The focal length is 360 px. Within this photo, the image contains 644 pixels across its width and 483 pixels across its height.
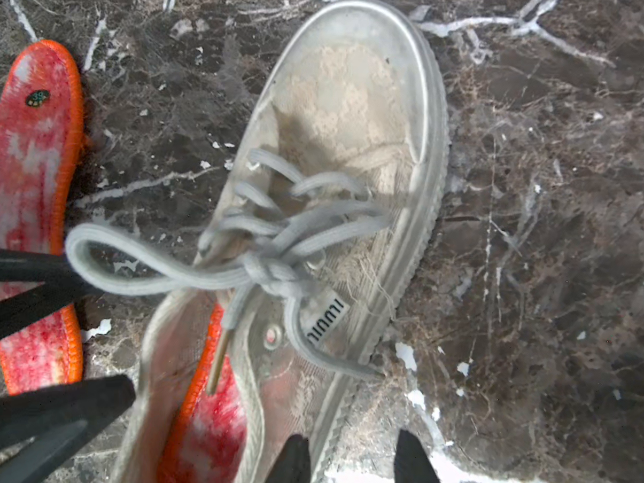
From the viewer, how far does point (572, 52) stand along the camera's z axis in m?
0.179

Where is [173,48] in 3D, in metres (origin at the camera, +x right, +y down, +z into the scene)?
(-0.099, -0.121, 0.249)

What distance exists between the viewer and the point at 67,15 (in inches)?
11.03

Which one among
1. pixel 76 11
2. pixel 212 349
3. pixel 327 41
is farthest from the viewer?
pixel 76 11

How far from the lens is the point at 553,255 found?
170mm

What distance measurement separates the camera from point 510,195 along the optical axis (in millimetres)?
179

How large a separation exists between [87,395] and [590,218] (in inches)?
8.49

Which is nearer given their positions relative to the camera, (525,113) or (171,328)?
(171,328)

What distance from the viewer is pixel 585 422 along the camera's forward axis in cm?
15.7

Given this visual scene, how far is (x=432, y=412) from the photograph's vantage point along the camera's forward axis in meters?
0.176

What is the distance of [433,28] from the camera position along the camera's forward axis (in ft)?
0.662

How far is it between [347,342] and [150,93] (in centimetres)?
21.0

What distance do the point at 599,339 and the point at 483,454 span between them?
0.246 feet

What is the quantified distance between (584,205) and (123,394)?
0.209 m

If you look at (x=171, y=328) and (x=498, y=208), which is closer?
(x=171, y=328)

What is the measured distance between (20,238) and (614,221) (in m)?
0.332

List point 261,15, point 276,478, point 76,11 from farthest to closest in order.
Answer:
1. point 76,11
2. point 261,15
3. point 276,478

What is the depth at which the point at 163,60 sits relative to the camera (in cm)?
25.1

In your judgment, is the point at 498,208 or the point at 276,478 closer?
the point at 276,478

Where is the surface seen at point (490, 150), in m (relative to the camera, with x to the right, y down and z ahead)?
(0.090, -0.045, 0.185)

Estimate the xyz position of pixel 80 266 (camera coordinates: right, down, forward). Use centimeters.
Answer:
(-7.4, 0.7, 11.8)

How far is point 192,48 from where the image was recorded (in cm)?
24.5

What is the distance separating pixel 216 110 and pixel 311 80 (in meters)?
0.092
